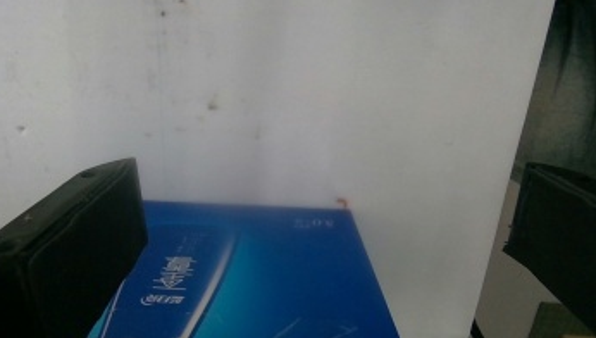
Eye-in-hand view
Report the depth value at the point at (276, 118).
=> The camera is 0.300 m from the point at (276, 118).
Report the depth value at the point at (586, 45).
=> The camera is 0.416 m from the point at (586, 45).
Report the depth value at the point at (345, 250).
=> The camera is 0.264 m from the point at (345, 250).
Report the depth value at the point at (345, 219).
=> The camera is 0.309 m from the point at (345, 219).
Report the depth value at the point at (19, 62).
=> The camera is 0.274 m from the point at (19, 62).
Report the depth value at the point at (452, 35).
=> The camera is 0.286 m from the point at (452, 35).
